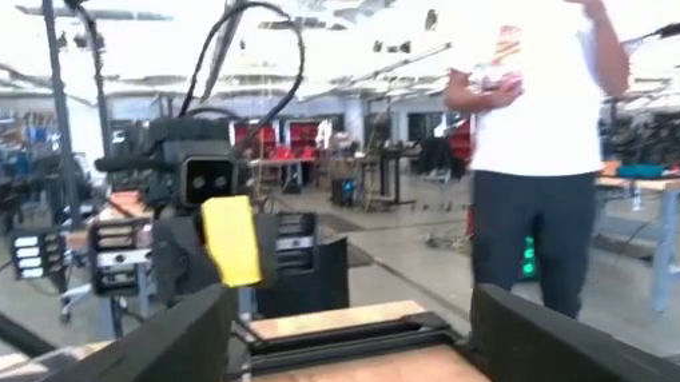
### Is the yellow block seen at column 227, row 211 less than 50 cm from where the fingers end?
Yes

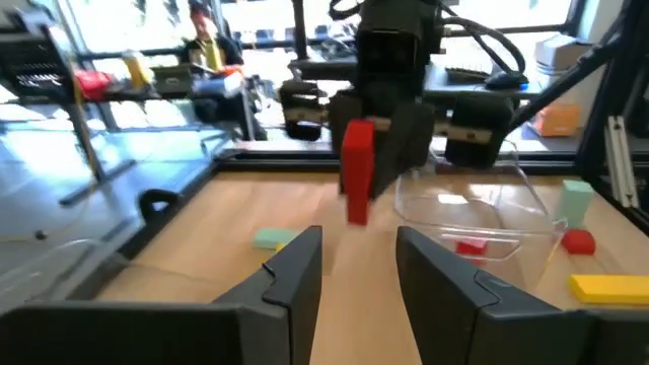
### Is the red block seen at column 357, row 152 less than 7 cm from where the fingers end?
No

